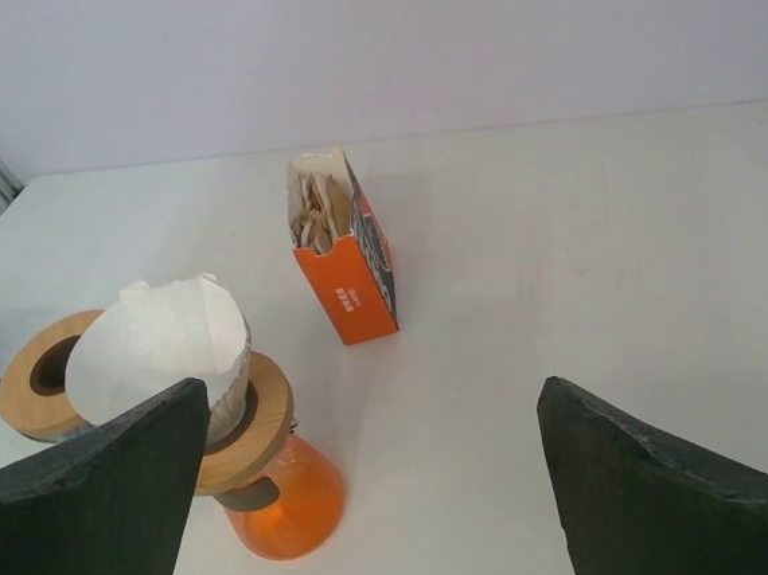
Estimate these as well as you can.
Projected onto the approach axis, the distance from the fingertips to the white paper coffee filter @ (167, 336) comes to 11.7 centimeters.
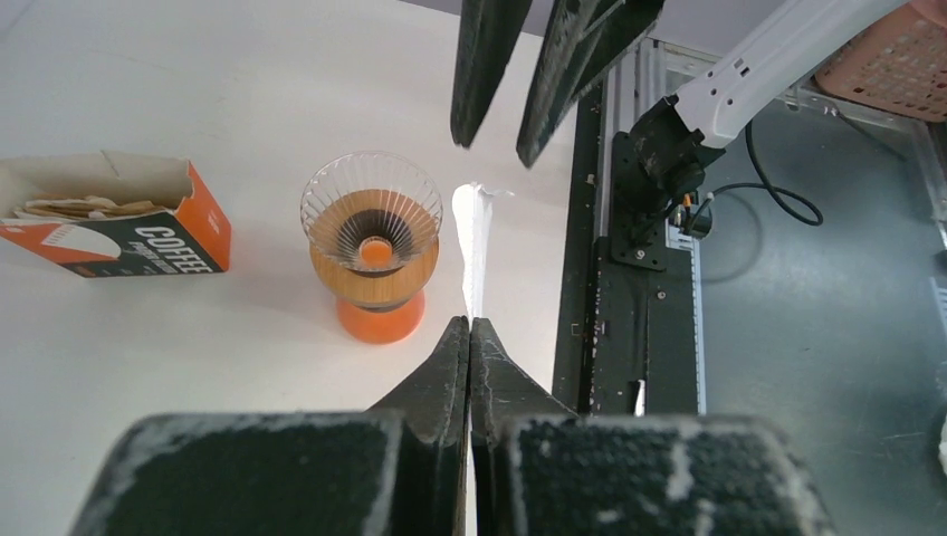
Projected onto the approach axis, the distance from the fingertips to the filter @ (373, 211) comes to 19.9 centimeters.
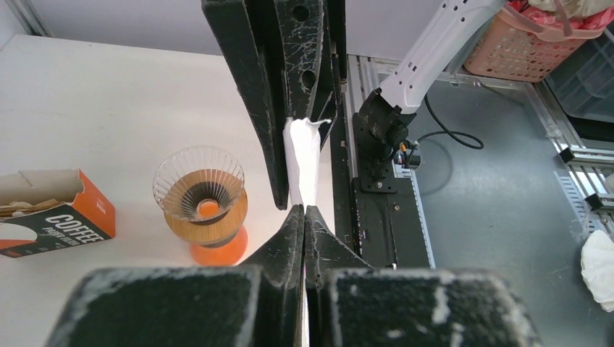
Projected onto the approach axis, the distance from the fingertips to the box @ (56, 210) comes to 12.1 centimeters.
